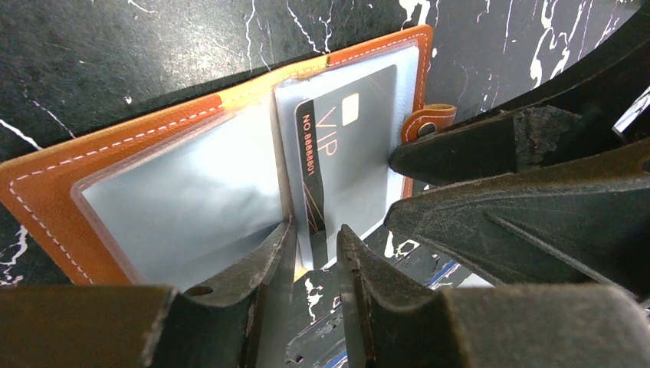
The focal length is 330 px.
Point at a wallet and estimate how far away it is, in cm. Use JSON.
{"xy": [149, 199], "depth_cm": 10.0}
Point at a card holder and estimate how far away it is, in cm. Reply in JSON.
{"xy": [48, 178], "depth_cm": 8.4}
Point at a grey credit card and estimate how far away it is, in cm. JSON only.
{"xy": [344, 119], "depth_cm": 13.2}
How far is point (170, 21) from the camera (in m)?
0.09
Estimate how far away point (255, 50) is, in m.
0.11
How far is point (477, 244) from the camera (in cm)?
12.2
